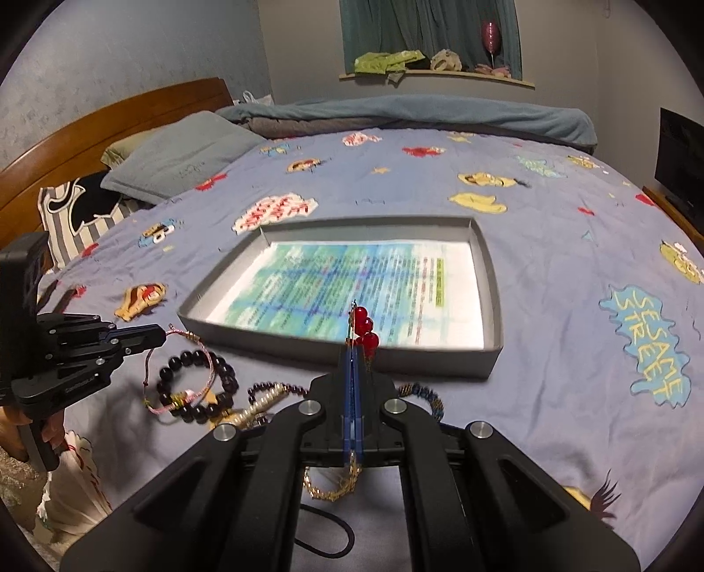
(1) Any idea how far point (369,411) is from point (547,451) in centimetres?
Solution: Straight line: 13.6 cm.
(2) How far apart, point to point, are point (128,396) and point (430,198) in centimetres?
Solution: About 51.0 cm, straight-line.
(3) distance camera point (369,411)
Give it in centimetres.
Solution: About 8.1 cm.
